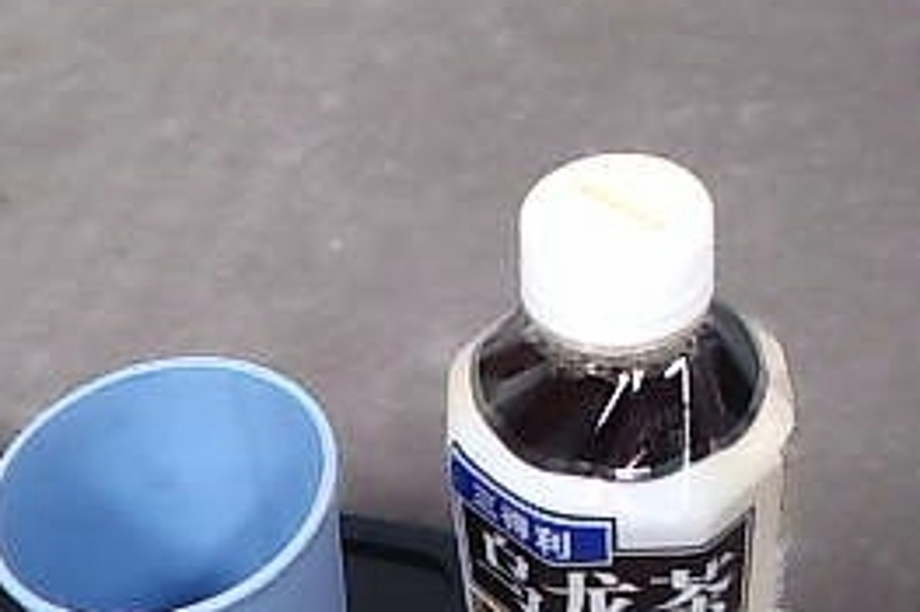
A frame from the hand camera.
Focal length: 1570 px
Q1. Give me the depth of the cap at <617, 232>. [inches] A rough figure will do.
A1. Somewhere near 10 inches.

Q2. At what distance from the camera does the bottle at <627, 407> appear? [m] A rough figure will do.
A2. It's 0.26 meters away.

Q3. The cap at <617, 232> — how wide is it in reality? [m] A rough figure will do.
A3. 0.03 meters, roughly.

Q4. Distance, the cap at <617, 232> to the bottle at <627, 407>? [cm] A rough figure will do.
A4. It's about 3 centimeters.

